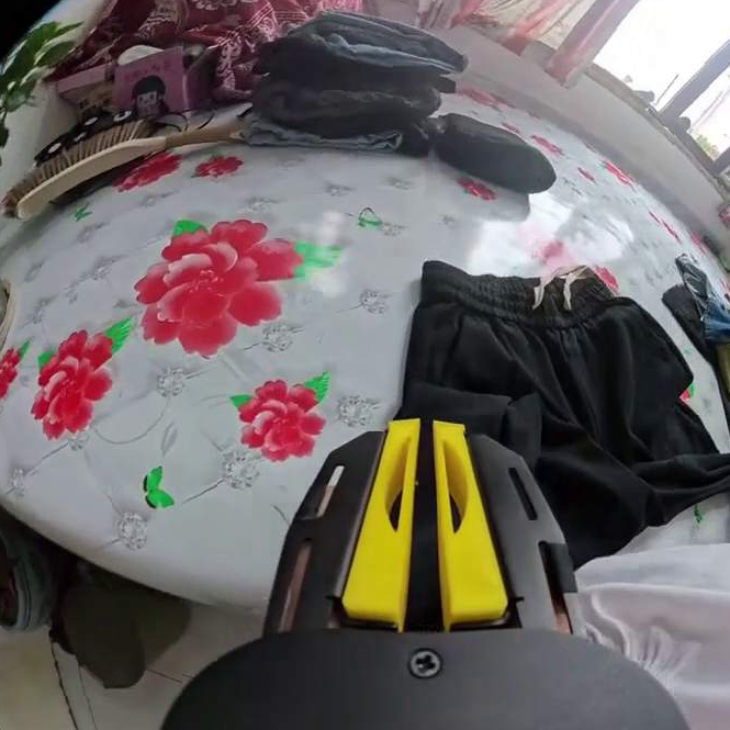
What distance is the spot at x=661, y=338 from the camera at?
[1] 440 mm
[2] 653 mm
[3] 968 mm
[1]
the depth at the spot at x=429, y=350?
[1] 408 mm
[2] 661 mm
[1]
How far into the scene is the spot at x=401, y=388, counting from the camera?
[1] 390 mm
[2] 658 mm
[1]
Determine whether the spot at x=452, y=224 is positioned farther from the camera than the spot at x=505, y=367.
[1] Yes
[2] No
[1]
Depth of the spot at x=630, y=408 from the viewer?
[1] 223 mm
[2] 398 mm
[2]
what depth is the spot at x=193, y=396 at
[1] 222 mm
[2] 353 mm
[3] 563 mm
[2]
